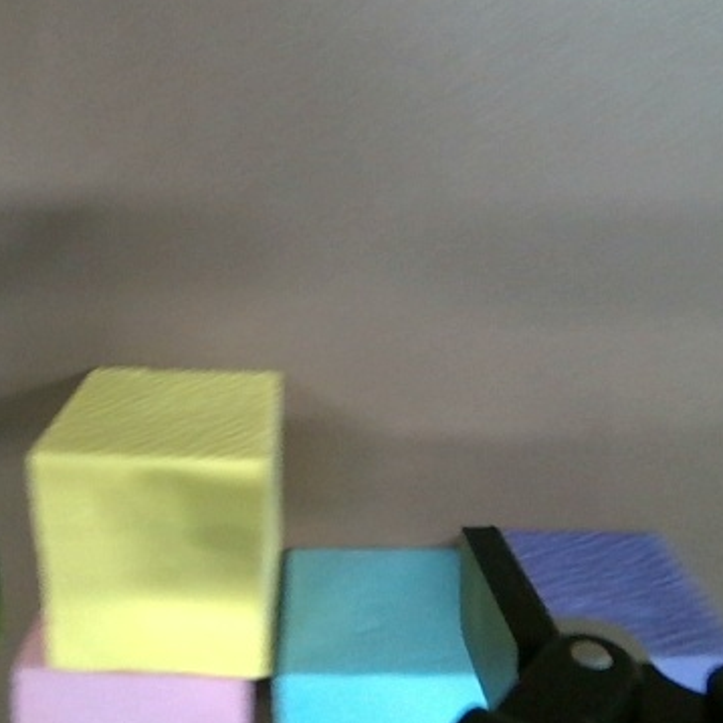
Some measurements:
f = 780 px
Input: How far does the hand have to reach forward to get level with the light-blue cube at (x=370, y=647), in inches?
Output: around 1.9 inches
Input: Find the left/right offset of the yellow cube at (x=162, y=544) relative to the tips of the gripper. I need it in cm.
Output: 2.0 centimeters left
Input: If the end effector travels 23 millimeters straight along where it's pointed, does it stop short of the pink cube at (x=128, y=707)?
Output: yep
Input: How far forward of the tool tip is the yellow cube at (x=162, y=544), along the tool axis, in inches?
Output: around 1.4 inches
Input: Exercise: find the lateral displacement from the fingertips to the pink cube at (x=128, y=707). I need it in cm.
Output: 3.1 centimeters left
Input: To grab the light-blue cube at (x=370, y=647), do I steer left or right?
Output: right
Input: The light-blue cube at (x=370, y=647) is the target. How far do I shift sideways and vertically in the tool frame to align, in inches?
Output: 1.4 inches right / 2.2 inches down
